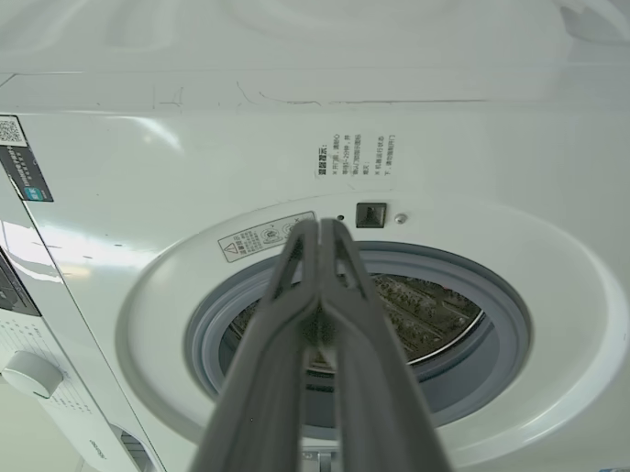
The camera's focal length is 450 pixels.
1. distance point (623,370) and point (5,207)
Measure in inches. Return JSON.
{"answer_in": 21.9}
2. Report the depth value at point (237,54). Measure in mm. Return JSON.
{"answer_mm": 312}
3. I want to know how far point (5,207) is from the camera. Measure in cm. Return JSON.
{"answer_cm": 30.8}
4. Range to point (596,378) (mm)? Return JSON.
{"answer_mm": 467}
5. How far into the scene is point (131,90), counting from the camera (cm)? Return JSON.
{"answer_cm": 27.0}
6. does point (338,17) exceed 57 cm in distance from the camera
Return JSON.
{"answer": false}
